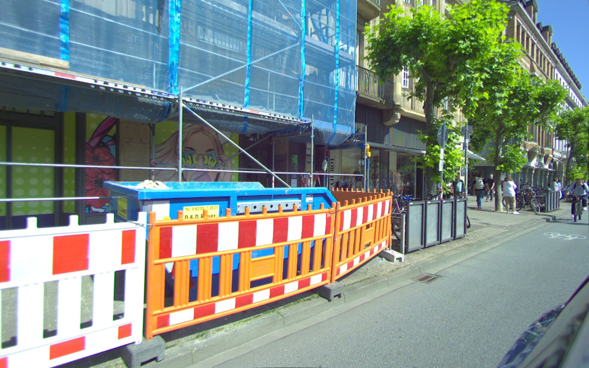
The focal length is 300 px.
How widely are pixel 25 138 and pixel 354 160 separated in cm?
1071

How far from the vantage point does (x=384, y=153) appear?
1318 cm

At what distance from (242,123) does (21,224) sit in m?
4.87

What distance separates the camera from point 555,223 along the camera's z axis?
11.2 metres

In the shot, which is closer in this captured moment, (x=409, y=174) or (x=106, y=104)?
(x=106, y=104)

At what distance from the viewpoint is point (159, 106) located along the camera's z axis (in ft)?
17.4

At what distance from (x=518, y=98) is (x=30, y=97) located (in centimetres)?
1546

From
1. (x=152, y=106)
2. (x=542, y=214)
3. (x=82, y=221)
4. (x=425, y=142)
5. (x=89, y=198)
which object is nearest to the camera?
(x=82, y=221)

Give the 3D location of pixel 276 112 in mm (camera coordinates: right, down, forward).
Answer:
(-318, -1488, 6933)

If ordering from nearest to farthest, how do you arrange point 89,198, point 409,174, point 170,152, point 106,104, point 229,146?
point 89,198 → point 106,104 → point 170,152 → point 229,146 → point 409,174

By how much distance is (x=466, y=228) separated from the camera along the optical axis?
9185 mm

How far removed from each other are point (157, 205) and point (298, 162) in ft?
23.7

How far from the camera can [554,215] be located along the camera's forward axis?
13123 millimetres

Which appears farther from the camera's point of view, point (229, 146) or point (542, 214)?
point (542, 214)

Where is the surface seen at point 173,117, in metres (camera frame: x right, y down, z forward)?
(-2.45, -1.27, 6.37)

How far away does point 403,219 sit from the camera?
5.78 metres

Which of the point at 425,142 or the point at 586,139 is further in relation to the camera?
the point at 586,139

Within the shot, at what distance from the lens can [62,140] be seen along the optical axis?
6.44m

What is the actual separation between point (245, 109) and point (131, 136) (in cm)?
281

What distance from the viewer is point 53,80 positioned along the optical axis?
4239 millimetres

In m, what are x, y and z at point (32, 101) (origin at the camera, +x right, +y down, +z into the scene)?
(-3.77, -1.12, 4.46)

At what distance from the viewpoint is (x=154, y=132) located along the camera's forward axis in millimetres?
7269

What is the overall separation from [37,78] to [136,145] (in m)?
2.73
